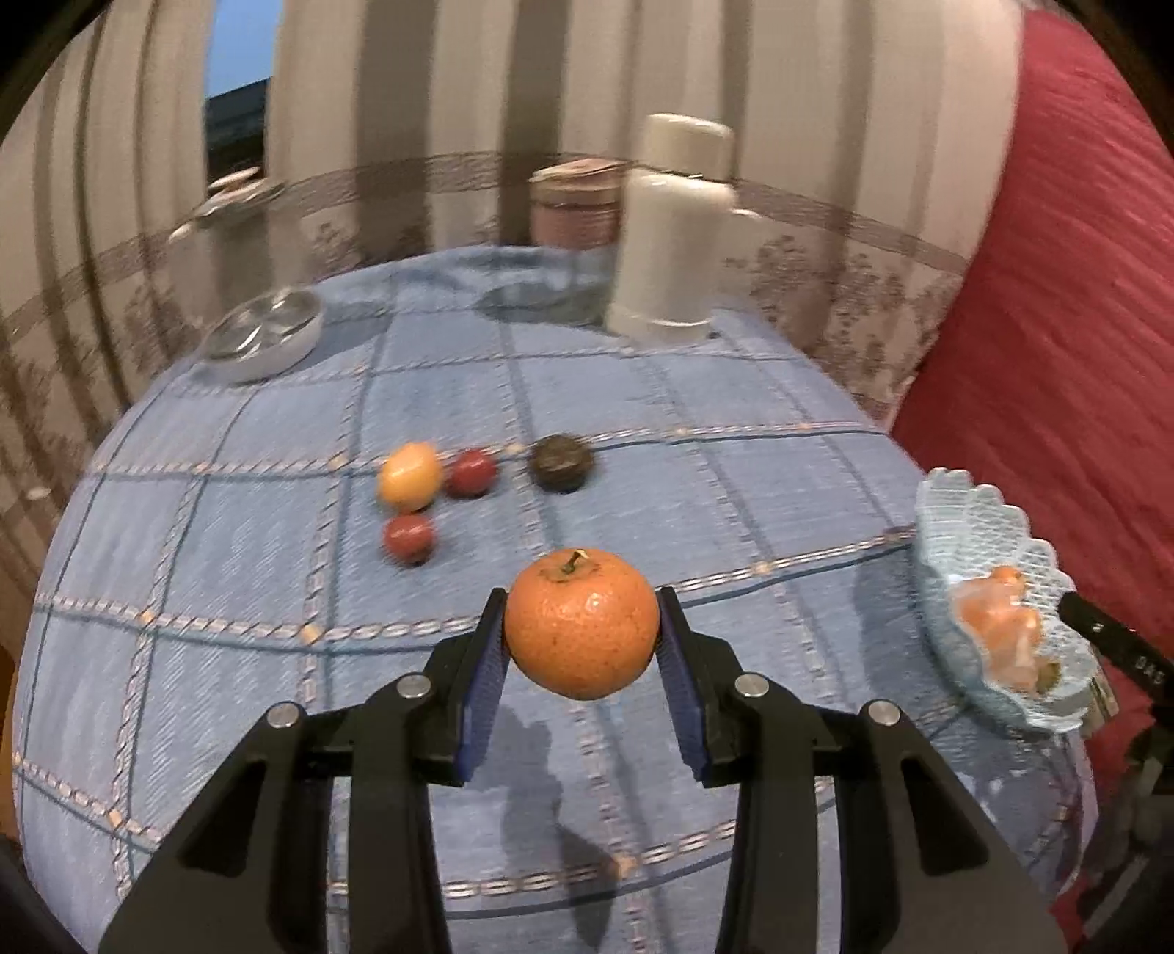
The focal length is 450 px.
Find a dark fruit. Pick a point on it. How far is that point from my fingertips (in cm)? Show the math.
Where the fingertips would meet: pixel (582, 601), depth ≈ 13.1 cm
Dark fruit: pixel (560, 461), depth ≈ 27.9 cm
Ahead = object depth - fingertip depth = 27.9 - 13.1 = 14.8 cm
Right of the fingertips ≈ -1.3 cm
Down from the fingertips ≈ -4.8 cm
Straight-line distance = √(ahead² + right² + down²) = √(14.8² + (-1.3)² + (-4.8)²) = 15.6 cm
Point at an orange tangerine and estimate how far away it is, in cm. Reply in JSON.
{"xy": [581, 625], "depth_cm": 9.4}
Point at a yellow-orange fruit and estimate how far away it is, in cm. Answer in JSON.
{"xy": [409, 476], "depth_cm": 24.5}
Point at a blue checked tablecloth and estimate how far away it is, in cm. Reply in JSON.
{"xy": [219, 625], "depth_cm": 18.2}
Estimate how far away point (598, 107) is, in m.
0.426
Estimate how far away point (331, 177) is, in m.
0.417
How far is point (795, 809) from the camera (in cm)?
4.5
